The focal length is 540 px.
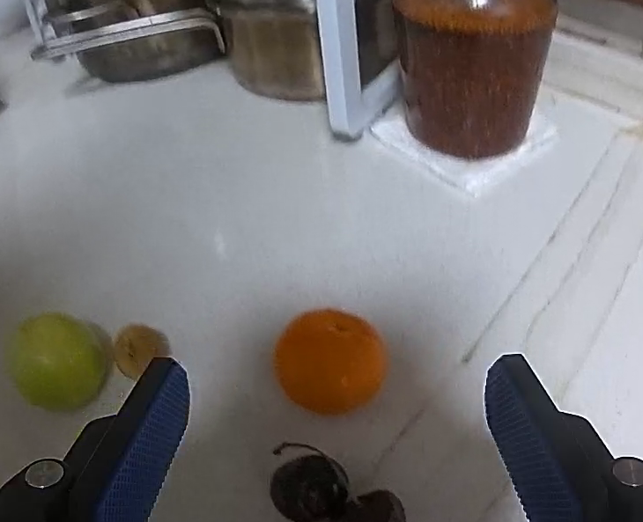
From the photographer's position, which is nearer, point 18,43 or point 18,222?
point 18,222

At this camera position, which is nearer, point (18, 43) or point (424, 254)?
point (424, 254)

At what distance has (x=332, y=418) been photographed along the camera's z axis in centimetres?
23.3

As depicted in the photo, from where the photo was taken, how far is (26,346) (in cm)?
22.2

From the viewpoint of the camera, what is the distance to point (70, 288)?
30.1 centimetres

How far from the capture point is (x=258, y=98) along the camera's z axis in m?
0.424

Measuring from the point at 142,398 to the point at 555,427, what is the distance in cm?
7.5

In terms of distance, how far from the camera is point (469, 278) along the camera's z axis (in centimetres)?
27.9

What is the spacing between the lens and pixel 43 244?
12.99 inches

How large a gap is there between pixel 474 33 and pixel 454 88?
0.039m

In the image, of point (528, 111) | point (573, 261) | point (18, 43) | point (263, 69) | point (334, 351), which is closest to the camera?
point (334, 351)

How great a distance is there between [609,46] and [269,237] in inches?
11.80

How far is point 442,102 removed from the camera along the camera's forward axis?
313 mm

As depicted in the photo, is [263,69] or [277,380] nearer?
[277,380]

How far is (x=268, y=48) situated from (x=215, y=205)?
13.1 centimetres

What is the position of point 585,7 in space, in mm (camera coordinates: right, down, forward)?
(206, -195, 353)

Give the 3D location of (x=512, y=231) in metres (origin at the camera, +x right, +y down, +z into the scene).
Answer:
(0.109, -0.016, 0.298)

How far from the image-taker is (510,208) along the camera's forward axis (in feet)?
1.023

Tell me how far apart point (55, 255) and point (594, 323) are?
1.048 feet

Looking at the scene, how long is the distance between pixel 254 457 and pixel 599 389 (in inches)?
6.26

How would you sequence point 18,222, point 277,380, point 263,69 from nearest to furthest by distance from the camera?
point 277,380 → point 18,222 → point 263,69

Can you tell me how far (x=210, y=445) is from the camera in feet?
0.749

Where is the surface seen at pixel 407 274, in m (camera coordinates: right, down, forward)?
(0.045, 0.007, 0.286)
